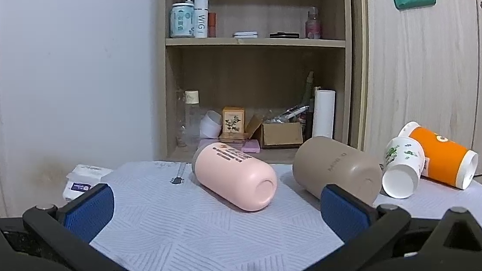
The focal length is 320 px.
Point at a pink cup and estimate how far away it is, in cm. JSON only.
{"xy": [236, 180], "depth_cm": 36.0}
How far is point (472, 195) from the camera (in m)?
0.354
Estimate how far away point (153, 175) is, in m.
0.480
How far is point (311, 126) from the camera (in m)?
0.932
